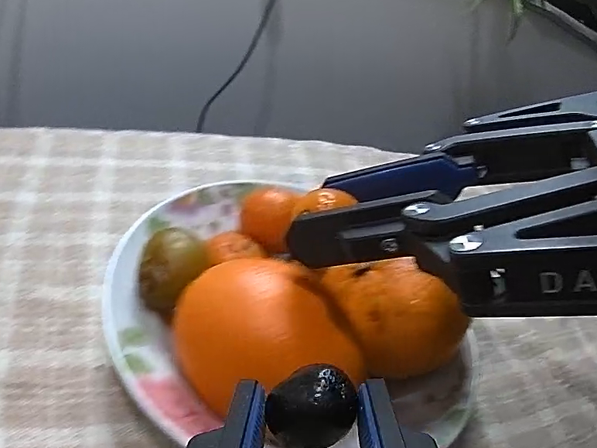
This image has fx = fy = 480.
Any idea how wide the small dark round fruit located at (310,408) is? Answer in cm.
2.5 centimetres
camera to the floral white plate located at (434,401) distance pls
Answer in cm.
21.0 centimetres
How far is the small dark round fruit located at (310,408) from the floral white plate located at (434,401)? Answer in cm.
11.5 centimetres
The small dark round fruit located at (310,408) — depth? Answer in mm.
113 millimetres
